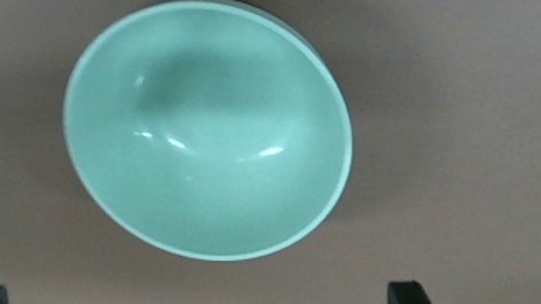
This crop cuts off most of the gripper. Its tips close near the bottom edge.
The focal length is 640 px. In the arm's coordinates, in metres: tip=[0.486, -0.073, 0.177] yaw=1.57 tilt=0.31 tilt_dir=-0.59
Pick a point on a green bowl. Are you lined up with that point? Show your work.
Green bowl: pixel (208, 120)
Spot straight below the gripper: (277, 55)
Offset right in the picture: about -0.037 m
Offset up in the picture: about -0.043 m
Picture right, in the arm's axes = (cos(yaw), sin(yaw)) = (cos(1.57), sin(1.57)) = (0.001, 1.000)
Picture up, in the arm's axes = (-sin(yaw), cos(yaw)) = (-1.000, 0.001)
Move = offset right * picture right + offset up * picture up = -0.037 * (0.001, 1.000) + (-0.043) * (-1.000, 0.001) = (0.043, -0.037) m
Goal = tip + move = (0.486, -0.073) + (0.043, -0.037) = (0.529, -0.110) m
Distance to move = sqrt(0.043^2 + (-0.037)^2) = 0.057 m
Lined up (within 0.02 m)? 0.057 >= 0.02, so no
